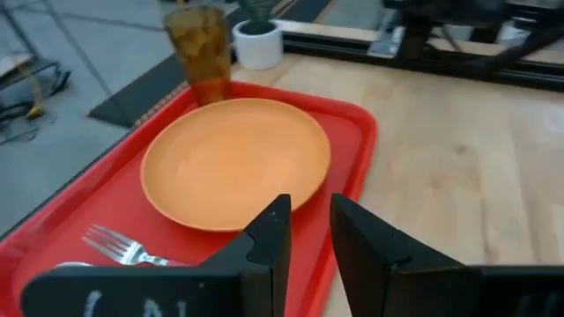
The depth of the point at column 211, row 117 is 46 cm.
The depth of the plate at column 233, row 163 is 42 cm.
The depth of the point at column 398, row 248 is 6 cm.
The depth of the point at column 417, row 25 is 55 cm.
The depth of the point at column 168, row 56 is 256 cm.
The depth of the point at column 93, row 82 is 234 cm.
